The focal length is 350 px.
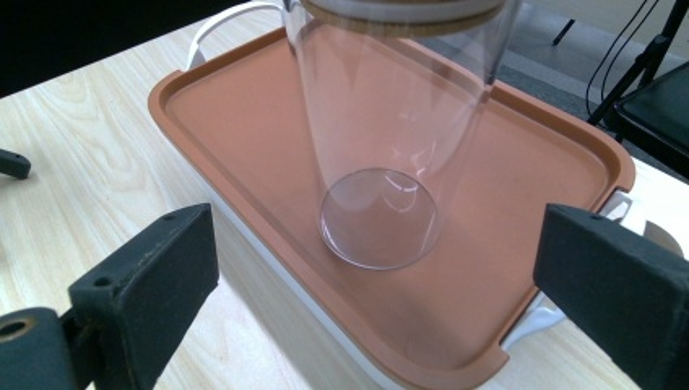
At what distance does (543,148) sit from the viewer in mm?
205

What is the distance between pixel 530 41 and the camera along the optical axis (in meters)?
1.505

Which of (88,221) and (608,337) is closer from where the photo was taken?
(608,337)

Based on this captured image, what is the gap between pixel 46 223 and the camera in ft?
0.966

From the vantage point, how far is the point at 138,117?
0.369 meters

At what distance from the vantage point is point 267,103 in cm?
23.6

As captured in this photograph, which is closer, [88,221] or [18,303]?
[18,303]

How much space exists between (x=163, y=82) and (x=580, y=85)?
5.003 ft

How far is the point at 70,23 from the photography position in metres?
0.613

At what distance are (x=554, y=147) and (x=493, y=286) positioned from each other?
103mm

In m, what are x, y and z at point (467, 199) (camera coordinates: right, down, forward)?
(0.065, 0.002, 0.185)

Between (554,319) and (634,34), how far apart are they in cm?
141.8

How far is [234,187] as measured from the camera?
7.28 inches

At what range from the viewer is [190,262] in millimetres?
80

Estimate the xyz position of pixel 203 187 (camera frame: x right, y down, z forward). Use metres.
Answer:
(-0.123, -0.006, 0.310)

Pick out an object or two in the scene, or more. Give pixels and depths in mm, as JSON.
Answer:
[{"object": "orange lid", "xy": [246, 106], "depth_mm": 235}, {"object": "jar", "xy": [390, 122], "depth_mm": 102}, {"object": "white handle", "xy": [220, 21], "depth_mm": 273}]

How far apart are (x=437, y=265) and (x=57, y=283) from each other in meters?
0.277

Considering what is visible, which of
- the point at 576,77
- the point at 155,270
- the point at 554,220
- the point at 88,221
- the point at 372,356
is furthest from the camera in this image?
the point at 576,77
